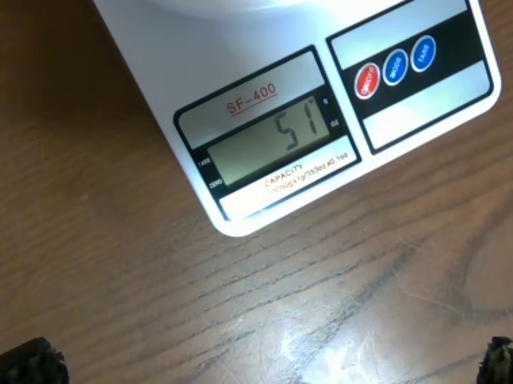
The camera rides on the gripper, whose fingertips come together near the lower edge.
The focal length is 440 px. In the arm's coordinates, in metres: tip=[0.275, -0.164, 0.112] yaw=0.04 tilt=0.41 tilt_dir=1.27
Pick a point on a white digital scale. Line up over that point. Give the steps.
White digital scale: pixel (307, 72)
Going straight down, the gripper lands at: (239, 268)
Offset right in the image ~ 0.027 m
Offset up in the image ~ 0.088 m
Image right, in the arm's axes = (cos(yaw), sin(yaw)) = (cos(0.04), sin(0.04)) = (0.999, 0.040)
Image up, in the arm's axes = (-sin(yaw), cos(yaw)) = (-0.040, 0.999)
Move = offset right * image right + offset up * image up = 0.027 * (0.999, 0.040) + 0.088 * (-0.040, 0.999) = (0.023, 0.089) m
Target = tip + move = (0.275, -0.164) + (0.023, 0.089) = (0.298, -0.075) m
Length of the move = sqrt(0.023**2 + 0.089**2) = 0.092 m
Lined up before moving (within 0.02 m)? 0.092 >= 0.02, so no
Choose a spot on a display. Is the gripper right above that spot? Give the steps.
Display: pixel (265, 142)
Going straight down, the gripper lands at: (239, 268)
Offset right in the image ~ 0.009 m
Offset up in the image ~ 0.059 m
Image right, in the arm's axes = (cos(yaw), sin(yaw)) = (cos(0.04), sin(0.04)) = (0.999, 0.040)
Image up, in the arm's axes = (-sin(yaw), cos(yaw)) = (-0.040, 0.999)
Move = offset right * image right + offset up * image up = 0.009 * (0.999, 0.040) + 0.059 * (-0.040, 0.999) = (0.007, 0.059) m
Target = tip + move = (0.275, -0.164) + (0.007, 0.059) = (0.282, -0.105) m
Length of the move = sqrt(0.007**2 + 0.059**2) = 0.059 m
Lined up (within 0.02 m)? 0.059 >= 0.02, so no
